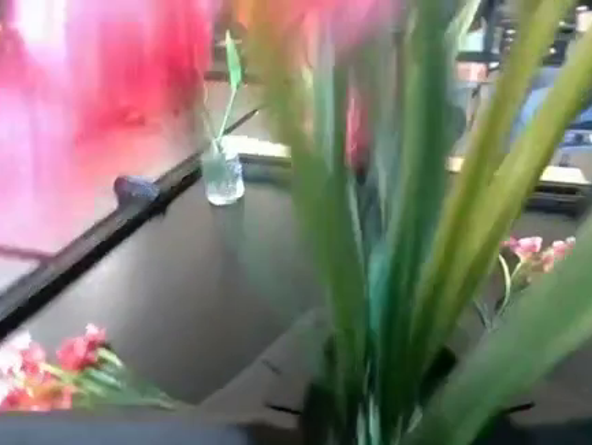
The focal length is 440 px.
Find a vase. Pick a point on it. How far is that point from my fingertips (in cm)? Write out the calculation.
Where the fingertips would meet: at (378, 327), depth ≈ 11.0 cm
Vase: at (220, 162), depth ≈ 75.3 cm
Ahead = object depth - fingertip depth = 75.3 - 11.0 = 64.3 cm
Right of the fingertips ≈ -20.9 cm
Down from the fingertips ≈ -16.8 cm
Distance = √(ahead² + right² + down²) = √(64.3² + (-20.9)² + (-16.8)²) = 69.7 cm
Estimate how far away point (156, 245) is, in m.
0.669
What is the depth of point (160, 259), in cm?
64.1
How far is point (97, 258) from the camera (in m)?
0.645
